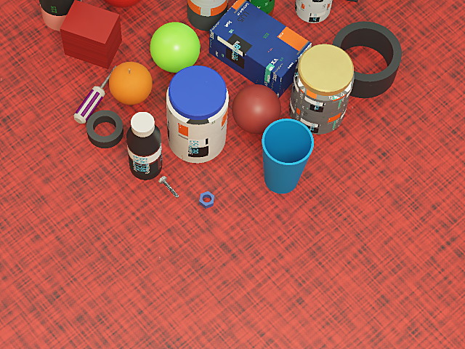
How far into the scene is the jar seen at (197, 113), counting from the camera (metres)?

1.41m

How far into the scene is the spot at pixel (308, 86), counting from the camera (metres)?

1.46m

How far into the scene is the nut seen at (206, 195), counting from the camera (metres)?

1.51m

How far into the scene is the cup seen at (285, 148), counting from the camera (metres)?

1.50m

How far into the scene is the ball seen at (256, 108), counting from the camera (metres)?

1.50m

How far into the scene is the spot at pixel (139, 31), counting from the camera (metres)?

1.62m

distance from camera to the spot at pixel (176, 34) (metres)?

1.54m

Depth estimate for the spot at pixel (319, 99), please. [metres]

1.47m

